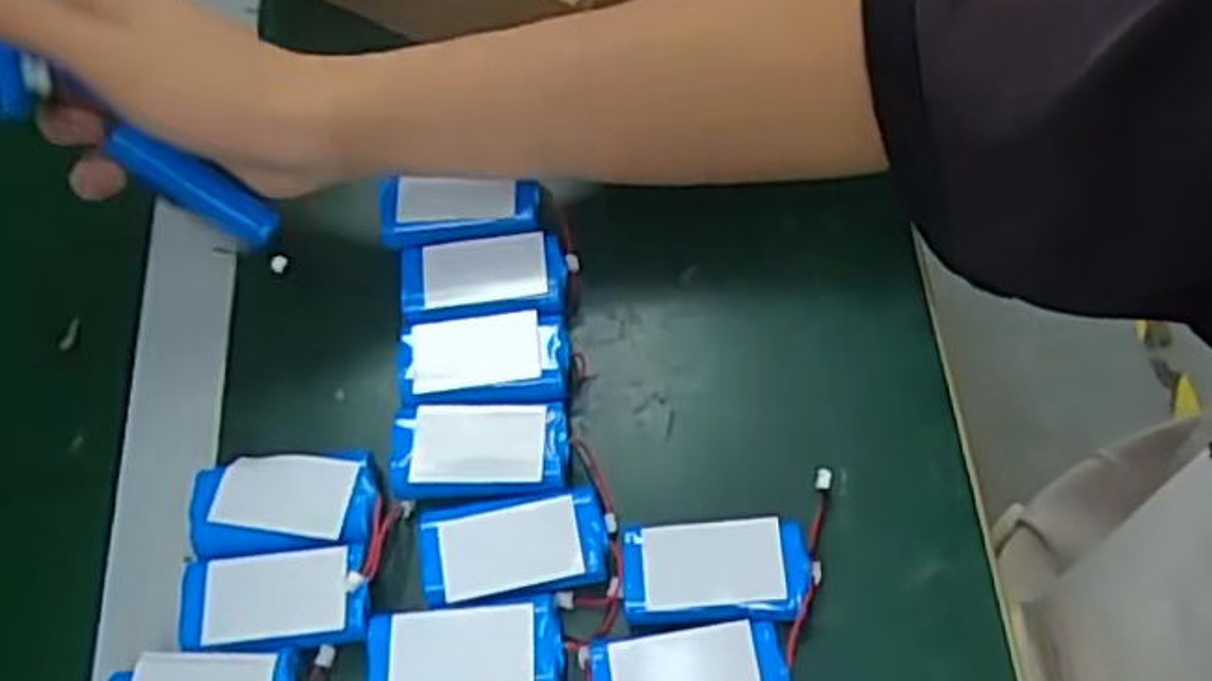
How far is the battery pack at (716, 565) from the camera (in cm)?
38.9
